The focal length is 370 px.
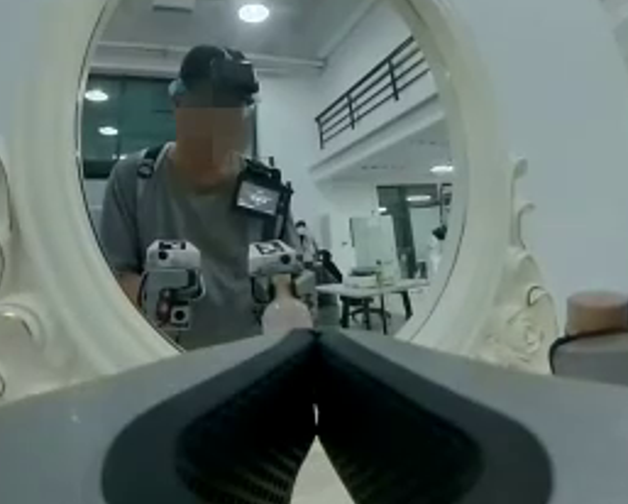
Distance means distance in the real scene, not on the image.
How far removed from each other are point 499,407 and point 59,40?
38.3 centimetres

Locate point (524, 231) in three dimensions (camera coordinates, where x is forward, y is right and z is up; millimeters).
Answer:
(455, 277, 17)

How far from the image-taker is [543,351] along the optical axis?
0.452m

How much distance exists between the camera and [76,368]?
0.265m

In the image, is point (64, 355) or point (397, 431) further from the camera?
point (64, 355)

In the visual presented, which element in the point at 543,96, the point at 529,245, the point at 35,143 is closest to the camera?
the point at 35,143

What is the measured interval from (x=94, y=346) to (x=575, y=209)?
0.664m

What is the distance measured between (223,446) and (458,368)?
57 millimetres

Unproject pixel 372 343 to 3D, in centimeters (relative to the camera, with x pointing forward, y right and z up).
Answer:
(10.7, 1.7, -2.6)

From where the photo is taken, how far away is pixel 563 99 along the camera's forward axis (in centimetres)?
56.2

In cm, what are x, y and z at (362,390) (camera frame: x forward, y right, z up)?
(9.5, 1.2, -3.5)

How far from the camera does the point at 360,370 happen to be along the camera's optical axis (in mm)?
95

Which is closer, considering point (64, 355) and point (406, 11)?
point (64, 355)

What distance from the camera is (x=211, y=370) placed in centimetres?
9.3

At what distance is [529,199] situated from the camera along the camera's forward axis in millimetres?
468

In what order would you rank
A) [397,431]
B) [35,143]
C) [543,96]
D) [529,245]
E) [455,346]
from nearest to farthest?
[397,431], [35,143], [455,346], [529,245], [543,96]

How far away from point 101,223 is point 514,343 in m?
0.468

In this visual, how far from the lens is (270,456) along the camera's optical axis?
0.096 metres

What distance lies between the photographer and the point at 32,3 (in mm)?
241

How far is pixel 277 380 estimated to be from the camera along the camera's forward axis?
0.314 ft

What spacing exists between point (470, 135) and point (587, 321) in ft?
1.207

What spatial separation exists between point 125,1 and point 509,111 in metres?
0.523

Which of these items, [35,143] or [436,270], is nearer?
[35,143]
